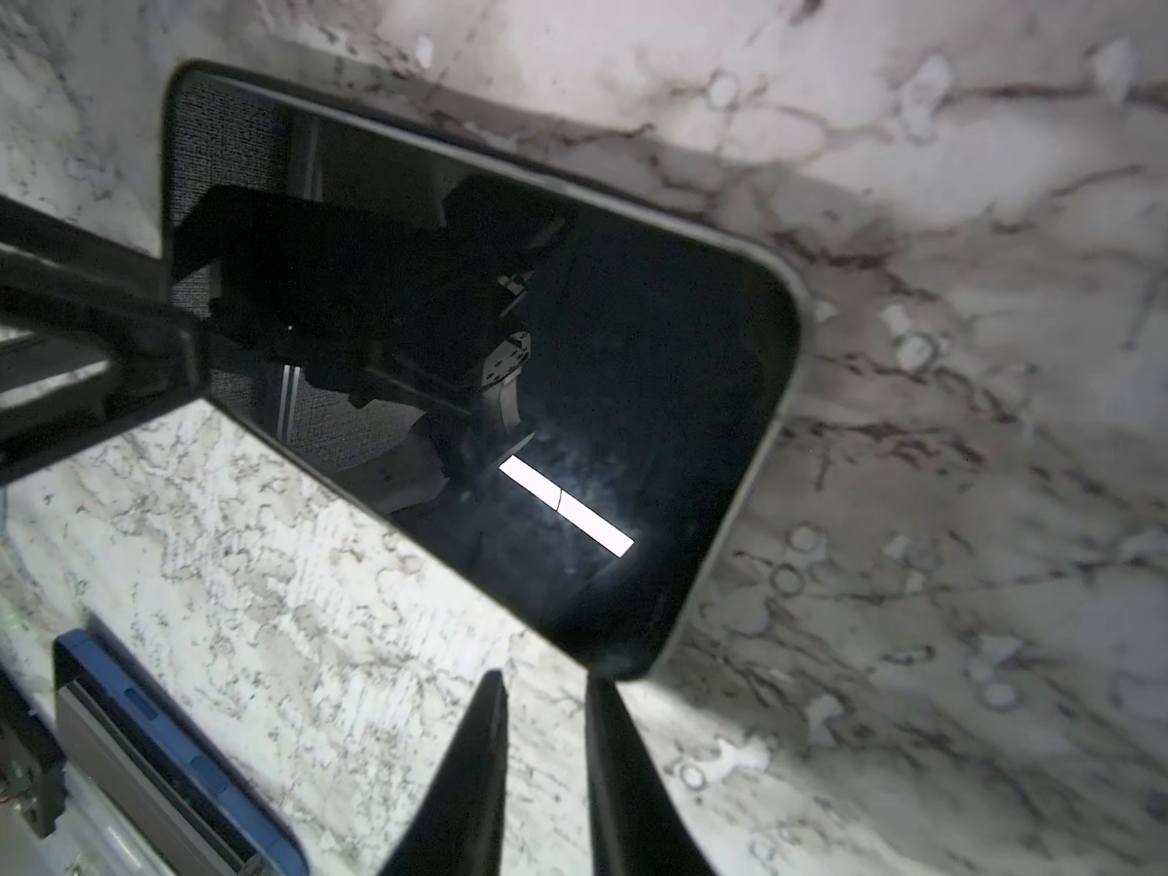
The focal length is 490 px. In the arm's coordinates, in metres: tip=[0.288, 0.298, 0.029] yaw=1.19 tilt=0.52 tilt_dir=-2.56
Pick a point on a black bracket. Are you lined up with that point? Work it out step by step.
Black bracket: at (12, 728)
Spot straight below the gripper: (567, 663)
Error right in the picture ≈ -0.323 m
Error up in the picture ≈ -0.132 m
Picture right, in the arm's axes = (cos(yaw), sin(yaw)) = (cos(1.19), sin(1.19)) = (0.372, 0.928)
Picture up, in the arm's axes = (-sin(yaw), cos(yaw)) = (-0.928, 0.372)
Move = error right * picture right + error up * picture up = -0.323 * (0.372, 0.928) + (-0.132) * (-0.928, 0.372) = (0.002, -0.349) m
Target = tip + move = (0.288, 0.298) + (0.002, -0.349) = (0.290, -0.051) m
Distance to move = sqrt(0.002^2 + (-0.349)^2) = 0.349 m
Lined up (within 0.02 m)? 0.349 >= 0.02, so no
